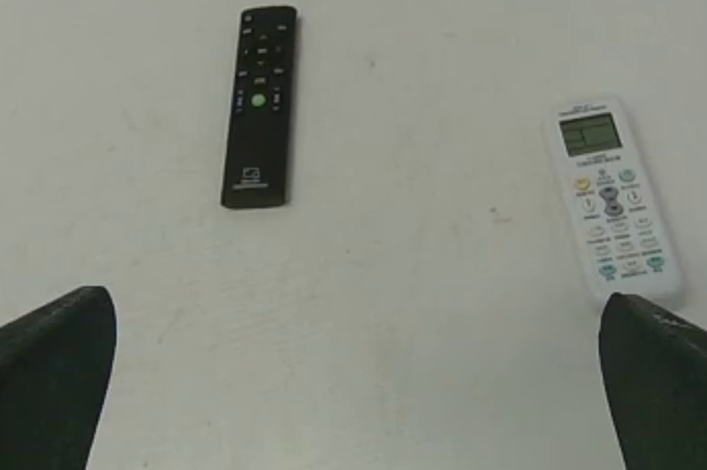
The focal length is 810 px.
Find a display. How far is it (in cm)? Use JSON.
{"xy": [589, 135], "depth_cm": 45.9}
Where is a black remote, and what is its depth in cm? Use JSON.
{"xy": [266, 29], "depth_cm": 53.8}
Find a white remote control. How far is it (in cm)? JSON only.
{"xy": [626, 250], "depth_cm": 42.4}
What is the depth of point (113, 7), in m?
0.58
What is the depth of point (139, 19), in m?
0.57
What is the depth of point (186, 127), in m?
0.52
